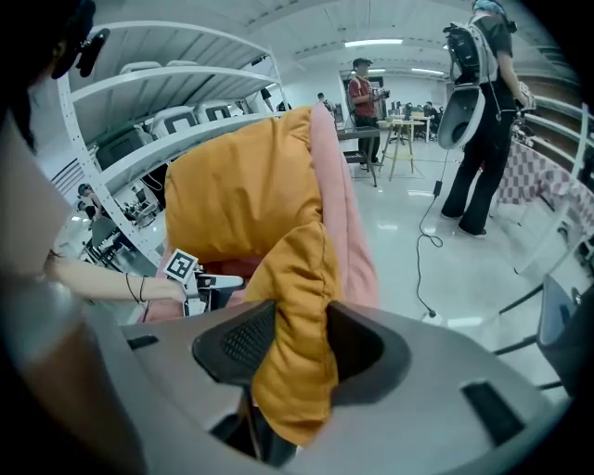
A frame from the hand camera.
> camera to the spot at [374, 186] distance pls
158.0 centimeters
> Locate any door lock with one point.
no door lock in view
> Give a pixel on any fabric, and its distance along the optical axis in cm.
[297, 307], 10.1 centimeters
